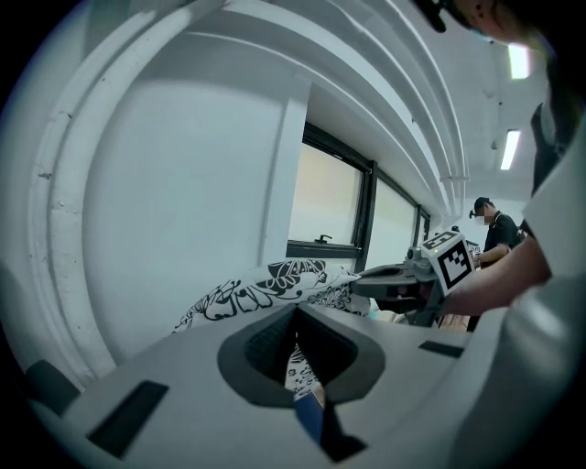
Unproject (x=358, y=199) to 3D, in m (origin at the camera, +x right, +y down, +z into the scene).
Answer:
(0.611, -0.341, 1.197)

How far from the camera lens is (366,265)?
1331 mm

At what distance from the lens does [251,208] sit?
1.516 ft

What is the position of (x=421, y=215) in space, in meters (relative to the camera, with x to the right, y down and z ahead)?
(2.470, -0.385, 2.076)

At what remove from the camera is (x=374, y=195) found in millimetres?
1143

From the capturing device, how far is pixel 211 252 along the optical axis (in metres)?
0.417

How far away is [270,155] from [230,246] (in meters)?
0.361

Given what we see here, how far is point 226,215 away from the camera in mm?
427

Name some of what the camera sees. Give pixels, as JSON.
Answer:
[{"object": "cushion", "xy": [275, 284]}, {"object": "printed cloth", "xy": [297, 366]}]

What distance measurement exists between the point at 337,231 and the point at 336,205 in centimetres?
21.4

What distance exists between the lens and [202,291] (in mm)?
411

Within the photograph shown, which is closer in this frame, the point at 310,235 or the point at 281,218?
the point at 281,218

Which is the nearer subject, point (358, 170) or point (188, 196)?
point (188, 196)

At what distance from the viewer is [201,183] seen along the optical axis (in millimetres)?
378

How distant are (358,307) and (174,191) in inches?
22.26

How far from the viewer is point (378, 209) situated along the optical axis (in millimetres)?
1335

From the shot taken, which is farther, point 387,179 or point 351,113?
point 387,179

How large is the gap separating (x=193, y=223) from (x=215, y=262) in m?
0.148
